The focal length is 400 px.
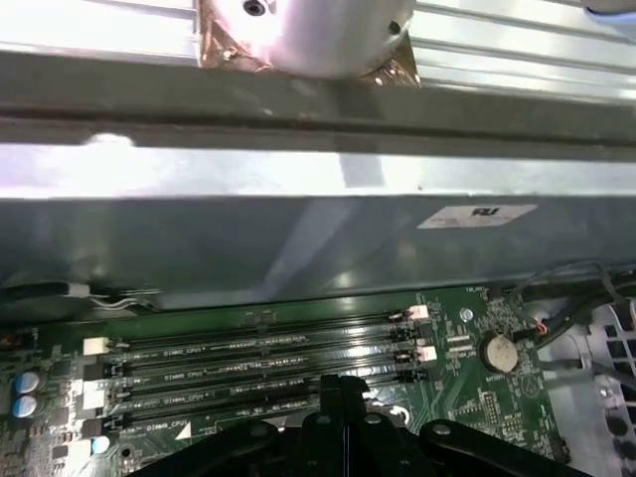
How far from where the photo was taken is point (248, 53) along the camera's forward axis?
257 mm

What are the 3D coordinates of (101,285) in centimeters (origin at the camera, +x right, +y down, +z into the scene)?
(-7.3, 1.5, 13.5)

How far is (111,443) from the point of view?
16.2cm

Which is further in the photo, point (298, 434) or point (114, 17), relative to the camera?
point (114, 17)

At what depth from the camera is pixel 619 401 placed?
24.8 cm

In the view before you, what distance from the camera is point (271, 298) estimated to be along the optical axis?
0.188 m

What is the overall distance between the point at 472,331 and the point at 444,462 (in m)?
0.138

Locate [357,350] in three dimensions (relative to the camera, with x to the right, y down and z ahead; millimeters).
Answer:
(21, 55, 201)

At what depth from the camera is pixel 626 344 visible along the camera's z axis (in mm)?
243

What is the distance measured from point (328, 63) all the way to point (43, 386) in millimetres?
235

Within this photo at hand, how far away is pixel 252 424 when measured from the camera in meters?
0.106

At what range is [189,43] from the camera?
26.0 cm

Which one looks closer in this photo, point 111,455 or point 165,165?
point 165,165

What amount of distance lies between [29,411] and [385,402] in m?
0.153

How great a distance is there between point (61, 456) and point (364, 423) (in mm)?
128

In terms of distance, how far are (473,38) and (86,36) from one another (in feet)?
0.971

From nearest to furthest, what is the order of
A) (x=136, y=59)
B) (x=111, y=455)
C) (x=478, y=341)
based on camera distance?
(x=111, y=455)
(x=478, y=341)
(x=136, y=59)

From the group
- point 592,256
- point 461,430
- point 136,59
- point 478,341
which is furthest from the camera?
point 136,59

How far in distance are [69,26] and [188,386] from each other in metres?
0.229

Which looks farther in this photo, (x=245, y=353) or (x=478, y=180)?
(x=245, y=353)

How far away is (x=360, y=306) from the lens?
20.9cm

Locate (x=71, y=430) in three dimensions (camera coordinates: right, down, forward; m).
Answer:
(-0.100, 0.077, 0.160)

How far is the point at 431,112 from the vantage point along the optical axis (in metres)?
0.062
